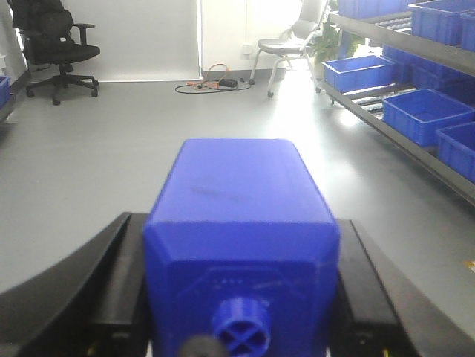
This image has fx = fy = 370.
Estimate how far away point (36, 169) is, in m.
2.226
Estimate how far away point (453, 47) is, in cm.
175.1
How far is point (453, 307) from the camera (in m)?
1.358
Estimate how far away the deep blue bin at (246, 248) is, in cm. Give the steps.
Physical span ≈ 4.2 cm
Opposite edges: (145, 248), (338, 248)
Apparent span = 338 - 145 = 193 px
Depth = focal length × physical span / apparent span = 370 × 4.2 / 193 = 8.1 cm
